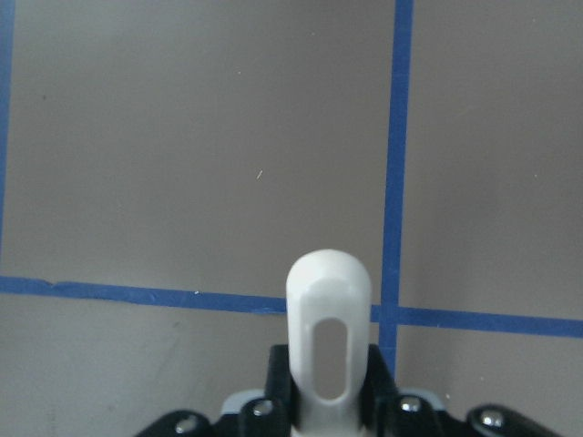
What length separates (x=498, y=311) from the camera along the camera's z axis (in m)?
0.23

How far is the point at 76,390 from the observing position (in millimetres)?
248

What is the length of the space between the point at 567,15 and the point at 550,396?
0.21m

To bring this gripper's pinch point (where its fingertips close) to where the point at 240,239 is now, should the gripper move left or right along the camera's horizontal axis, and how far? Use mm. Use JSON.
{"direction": "left", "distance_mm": 42}

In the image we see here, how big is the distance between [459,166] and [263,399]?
0.17 m

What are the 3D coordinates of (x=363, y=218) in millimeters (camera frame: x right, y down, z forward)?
(40, -1, 236)

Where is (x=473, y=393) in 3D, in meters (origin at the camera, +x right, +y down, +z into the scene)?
(0.098, 0.095, 0.230)

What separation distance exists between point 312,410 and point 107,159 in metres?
0.19

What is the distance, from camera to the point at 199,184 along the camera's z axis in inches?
9.60

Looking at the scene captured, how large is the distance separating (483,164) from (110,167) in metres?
0.21

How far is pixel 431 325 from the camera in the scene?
23.2 centimetres

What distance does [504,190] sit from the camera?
230 mm

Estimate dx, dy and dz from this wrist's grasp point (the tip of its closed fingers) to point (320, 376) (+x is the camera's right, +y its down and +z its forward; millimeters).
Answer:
(-4, -8, -27)

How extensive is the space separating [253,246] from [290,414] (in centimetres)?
12.1

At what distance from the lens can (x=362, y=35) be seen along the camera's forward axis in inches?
9.34

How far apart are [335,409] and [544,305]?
0.505 ft

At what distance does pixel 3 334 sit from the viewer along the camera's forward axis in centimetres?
25.2

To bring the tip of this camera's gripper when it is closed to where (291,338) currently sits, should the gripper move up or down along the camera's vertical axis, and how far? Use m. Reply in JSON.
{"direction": "up", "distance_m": 0.020}

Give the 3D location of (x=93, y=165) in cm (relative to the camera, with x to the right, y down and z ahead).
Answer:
(-11.8, -3.2, 24.9)

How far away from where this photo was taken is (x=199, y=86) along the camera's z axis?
0.24 metres

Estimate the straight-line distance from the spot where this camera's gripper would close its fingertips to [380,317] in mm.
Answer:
82

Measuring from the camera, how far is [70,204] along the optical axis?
0.820 ft
